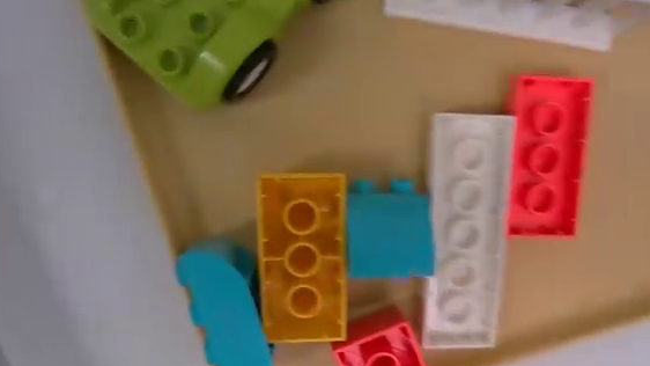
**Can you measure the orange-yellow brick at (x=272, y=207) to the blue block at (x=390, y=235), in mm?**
45 millimeters

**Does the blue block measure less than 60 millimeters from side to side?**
yes

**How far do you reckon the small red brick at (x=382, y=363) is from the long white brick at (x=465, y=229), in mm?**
65 millimeters

